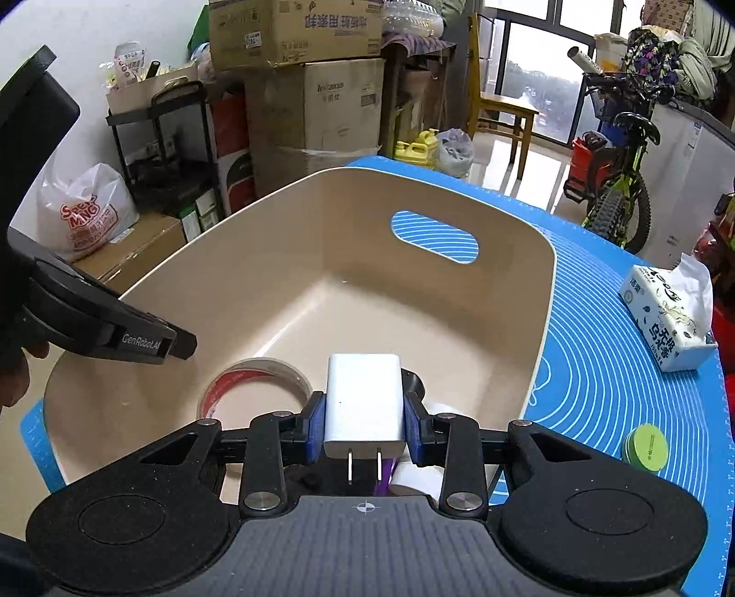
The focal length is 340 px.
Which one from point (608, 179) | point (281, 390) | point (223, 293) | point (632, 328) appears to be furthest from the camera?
point (608, 179)

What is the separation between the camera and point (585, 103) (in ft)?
6.433

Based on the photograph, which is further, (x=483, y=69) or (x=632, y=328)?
(x=483, y=69)

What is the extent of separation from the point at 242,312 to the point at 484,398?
198mm

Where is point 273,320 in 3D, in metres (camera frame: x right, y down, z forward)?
(-0.081, -0.003, 0.292)

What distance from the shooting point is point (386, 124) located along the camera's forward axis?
1106 mm

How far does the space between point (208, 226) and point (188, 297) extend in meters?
0.964

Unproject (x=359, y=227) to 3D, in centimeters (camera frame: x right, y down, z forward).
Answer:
(-0.6, -8.8, 30.4)

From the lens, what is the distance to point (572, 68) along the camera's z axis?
1.827 m

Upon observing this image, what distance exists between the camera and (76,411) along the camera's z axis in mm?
130

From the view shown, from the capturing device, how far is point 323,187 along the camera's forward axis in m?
0.271

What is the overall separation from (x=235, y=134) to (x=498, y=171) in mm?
1578

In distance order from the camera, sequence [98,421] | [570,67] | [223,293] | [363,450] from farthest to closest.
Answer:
1. [570,67]
2. [223,293]
3. [98,421]
4. [363,450]

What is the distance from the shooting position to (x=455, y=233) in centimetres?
42.2

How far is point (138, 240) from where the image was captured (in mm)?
787

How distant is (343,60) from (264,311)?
0.893 m

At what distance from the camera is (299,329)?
29.9cm

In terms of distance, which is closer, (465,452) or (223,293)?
(465,452)

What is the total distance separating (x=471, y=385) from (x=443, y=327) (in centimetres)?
6.3

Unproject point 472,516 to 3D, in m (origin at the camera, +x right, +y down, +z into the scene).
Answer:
(0.019, 0.036, 0.054)

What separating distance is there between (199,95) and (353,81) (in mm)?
447

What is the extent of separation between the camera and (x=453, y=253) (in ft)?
1.291

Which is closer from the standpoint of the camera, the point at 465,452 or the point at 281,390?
the point at 465,452
